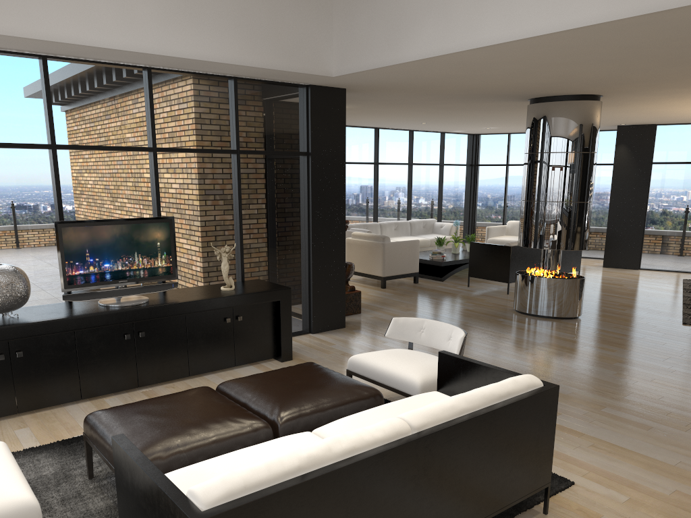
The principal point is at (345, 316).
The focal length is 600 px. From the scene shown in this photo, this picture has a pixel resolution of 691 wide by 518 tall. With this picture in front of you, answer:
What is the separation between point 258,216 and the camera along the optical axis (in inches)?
248

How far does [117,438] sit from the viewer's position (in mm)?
2461

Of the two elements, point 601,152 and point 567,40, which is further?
point 601,152

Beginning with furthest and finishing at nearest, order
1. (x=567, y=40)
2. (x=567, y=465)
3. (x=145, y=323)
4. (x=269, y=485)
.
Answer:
1. (x=145, y=323)
2. (x=567, y=40)
3. (x=567, y=465)
4. (x=269, y=485)

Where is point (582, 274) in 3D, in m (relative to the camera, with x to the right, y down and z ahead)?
(4.44, -0.79, 11.17)

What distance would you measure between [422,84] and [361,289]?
397 centimetres

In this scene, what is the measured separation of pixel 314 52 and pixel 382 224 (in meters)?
6.75

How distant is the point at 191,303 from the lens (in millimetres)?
5165

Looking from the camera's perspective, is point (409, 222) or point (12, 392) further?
point (409, 222)

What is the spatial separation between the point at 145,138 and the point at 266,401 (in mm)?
3101

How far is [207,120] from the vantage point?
18.9 feet

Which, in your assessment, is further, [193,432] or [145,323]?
[145,323]

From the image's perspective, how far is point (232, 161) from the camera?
6013 millimetres

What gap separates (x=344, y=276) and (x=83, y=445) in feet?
12.3

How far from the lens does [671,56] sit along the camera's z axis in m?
4.75

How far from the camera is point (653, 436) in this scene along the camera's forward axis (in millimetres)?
4244

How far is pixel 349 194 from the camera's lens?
12.0 metres

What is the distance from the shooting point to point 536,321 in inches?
298

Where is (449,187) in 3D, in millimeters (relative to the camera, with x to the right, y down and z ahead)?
(2417, -2990, 13811)

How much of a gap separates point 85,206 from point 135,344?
4.36 feet

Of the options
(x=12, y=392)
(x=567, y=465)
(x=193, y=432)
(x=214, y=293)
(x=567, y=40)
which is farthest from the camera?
(x=214, y=293)

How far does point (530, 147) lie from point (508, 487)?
18.5ft

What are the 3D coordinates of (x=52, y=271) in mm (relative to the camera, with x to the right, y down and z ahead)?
(-2537, -386, 5155)
